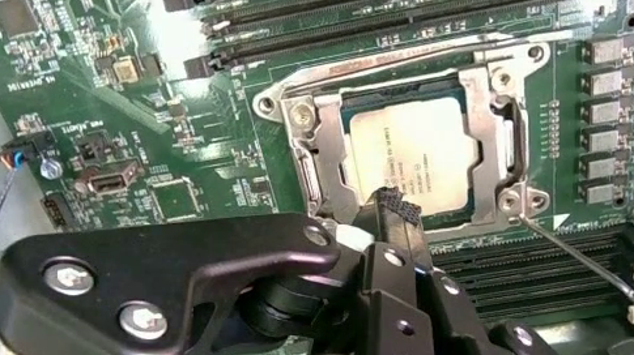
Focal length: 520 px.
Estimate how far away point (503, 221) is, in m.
0.203
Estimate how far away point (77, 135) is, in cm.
19.0
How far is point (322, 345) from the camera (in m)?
0.118
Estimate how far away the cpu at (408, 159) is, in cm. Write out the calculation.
Physical span ≈ 4.6 cm
Opposite edges: (348, 169), (476, 150)
Apparent span = sqrt((476 - 348)^2 + (169 - 150)^2) = 129 px
Distance = focal length * physical span / apparent span = 520 * 4.6 / 129 = 18.5 cm
